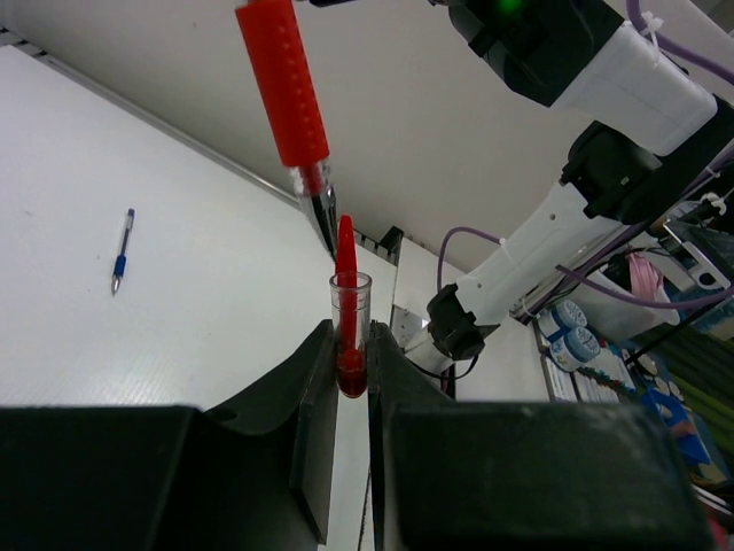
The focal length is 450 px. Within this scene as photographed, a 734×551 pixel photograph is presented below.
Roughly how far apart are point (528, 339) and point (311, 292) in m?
0.485

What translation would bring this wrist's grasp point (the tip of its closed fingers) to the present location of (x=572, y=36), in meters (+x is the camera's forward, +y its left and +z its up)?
(0.078, -0.110, 0.141)

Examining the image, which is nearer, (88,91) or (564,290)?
(88,91)

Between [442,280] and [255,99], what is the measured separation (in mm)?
470

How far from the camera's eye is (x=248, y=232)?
68.6cm

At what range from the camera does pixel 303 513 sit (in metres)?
0.076

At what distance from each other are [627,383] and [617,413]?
1109 mm

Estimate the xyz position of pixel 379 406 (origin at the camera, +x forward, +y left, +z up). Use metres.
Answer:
(0.079, -0.001, -0.023)

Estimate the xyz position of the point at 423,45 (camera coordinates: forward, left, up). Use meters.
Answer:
(0.686, -0.081, 0.354)

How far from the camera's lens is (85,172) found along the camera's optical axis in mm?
591

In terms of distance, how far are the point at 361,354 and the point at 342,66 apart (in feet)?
2.283

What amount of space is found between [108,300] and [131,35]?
49.0 centimetres

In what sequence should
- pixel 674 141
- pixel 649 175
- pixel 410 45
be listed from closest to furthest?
pixel 674 141 < pixel 649 175 < pixel 410 45

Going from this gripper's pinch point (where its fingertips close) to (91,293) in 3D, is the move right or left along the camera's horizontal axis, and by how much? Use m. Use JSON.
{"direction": "left", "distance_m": 0.302}

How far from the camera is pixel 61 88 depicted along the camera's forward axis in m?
0.664

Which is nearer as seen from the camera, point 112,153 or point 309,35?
point 112,153

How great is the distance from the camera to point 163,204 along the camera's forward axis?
628mm

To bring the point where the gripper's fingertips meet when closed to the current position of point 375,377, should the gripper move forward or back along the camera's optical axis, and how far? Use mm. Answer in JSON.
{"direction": "back", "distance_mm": 54}

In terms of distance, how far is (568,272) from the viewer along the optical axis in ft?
1.625

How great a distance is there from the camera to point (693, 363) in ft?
11.090

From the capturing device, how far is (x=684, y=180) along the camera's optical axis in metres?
0.390

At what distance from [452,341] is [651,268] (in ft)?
2.175

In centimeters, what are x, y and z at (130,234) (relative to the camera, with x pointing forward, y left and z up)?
(56.5, 30.5, 5.2)

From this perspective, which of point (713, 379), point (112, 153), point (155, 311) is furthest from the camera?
point (713, 379)

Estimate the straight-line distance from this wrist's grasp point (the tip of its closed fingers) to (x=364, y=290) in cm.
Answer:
3.4

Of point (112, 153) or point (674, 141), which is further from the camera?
point (112, 153)

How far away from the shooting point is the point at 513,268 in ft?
1.669
